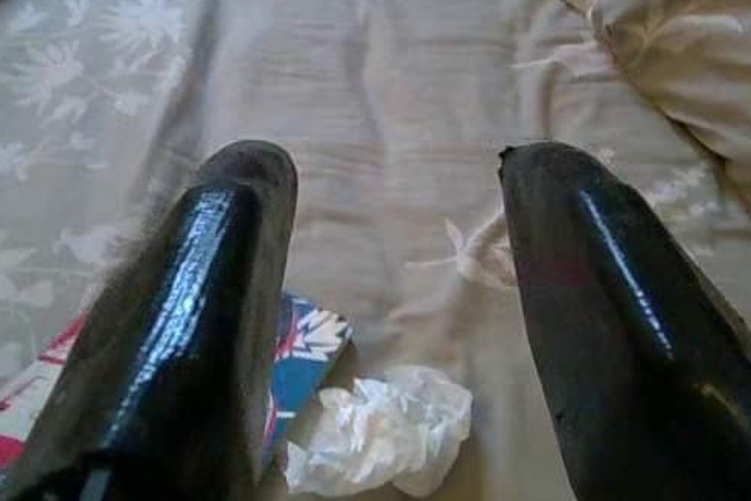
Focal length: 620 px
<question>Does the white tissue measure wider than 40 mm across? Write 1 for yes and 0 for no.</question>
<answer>1</answer>
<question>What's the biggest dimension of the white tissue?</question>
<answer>I'd guess 84 mm.</answer>
